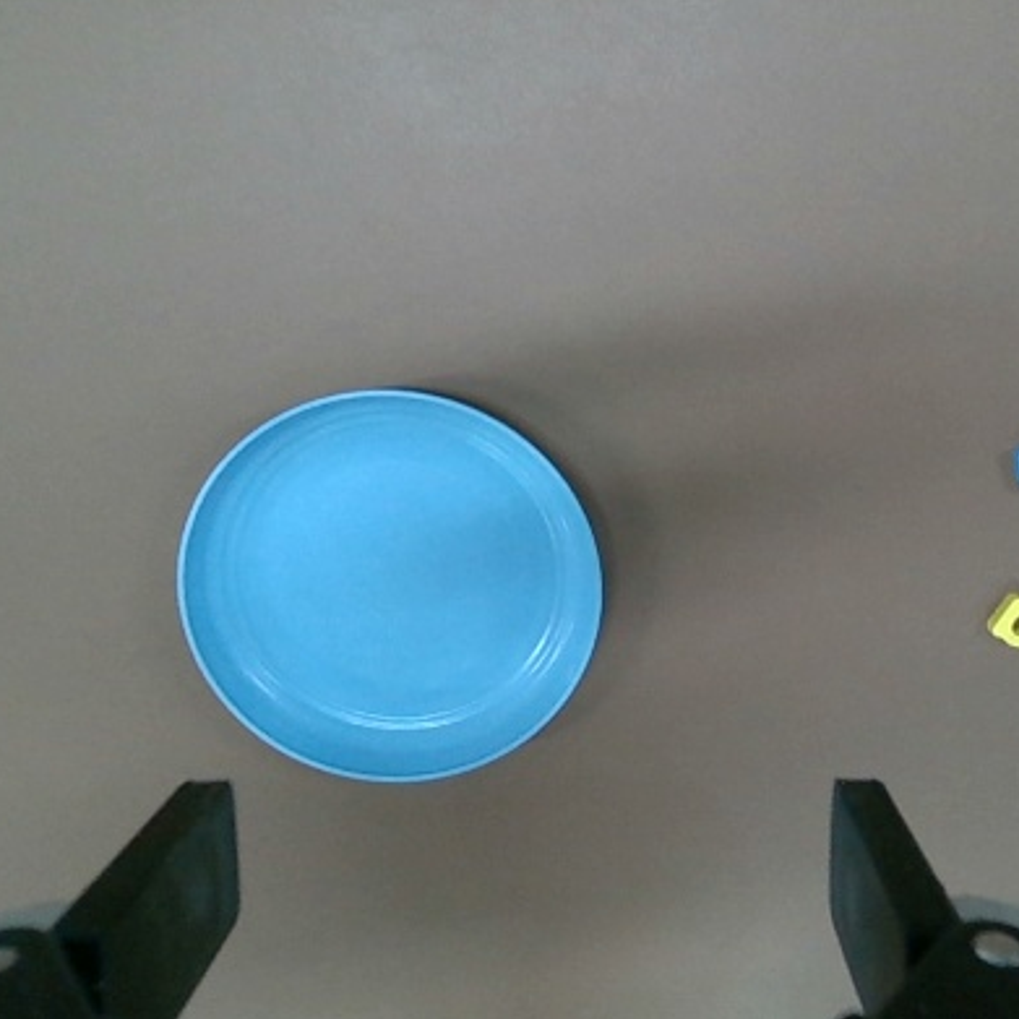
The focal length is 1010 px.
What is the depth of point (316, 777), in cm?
52.1
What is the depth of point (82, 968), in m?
0.111
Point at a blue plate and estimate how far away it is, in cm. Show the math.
Location: (392, 579)
Edge pixels: (178, 586), (600, 586)
Apparent size = 600 − 178 = 422 px
True size ≈ 19.7 cm
Depth = focal length × true size ÷ apparent size = 1010 × 19.7 ÷ 422 = 47.1 cm
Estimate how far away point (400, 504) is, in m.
0.485
